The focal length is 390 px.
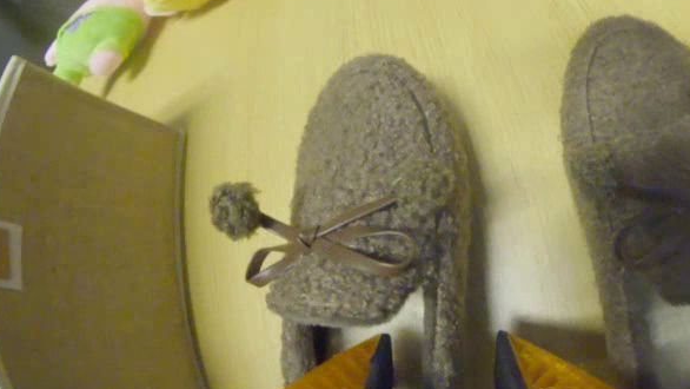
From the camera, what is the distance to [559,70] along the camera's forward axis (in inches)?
6.95

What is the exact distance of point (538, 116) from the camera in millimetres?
177

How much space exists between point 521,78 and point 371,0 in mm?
144

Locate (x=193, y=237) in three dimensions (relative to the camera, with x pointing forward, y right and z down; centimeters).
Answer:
(28.2, -11.8, 3.7)

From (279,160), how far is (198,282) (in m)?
0.119

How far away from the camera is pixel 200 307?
26.1 centimetres

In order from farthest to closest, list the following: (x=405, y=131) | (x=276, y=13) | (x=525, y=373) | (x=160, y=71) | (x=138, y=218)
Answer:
(x=160, y=71), (x=276, y=13), (x=138, y=218), (x=405, y=131), (x=525, y=373)

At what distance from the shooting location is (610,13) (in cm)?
16.8

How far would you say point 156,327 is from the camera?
237mm

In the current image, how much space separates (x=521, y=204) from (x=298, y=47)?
0.700ft

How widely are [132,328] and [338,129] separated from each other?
0.206 meters

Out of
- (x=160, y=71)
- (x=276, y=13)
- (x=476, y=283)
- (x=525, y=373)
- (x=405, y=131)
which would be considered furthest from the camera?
(x=160, y=71)

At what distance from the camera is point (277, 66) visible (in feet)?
0.937

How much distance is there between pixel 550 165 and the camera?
0.552ft

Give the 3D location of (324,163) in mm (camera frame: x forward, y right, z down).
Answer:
(150, -8, -14)

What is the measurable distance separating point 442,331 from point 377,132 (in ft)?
0.281

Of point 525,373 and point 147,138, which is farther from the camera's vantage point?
point 147,138

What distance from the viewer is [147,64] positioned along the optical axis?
1.363 ft

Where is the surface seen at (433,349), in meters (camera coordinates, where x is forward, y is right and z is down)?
(0.122, 0.028, 0.062)

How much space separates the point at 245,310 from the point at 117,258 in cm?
9.9

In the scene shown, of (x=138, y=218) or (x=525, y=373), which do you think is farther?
(x=138, y=218)

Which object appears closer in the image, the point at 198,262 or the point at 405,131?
the point at 405,131

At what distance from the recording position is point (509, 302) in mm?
160
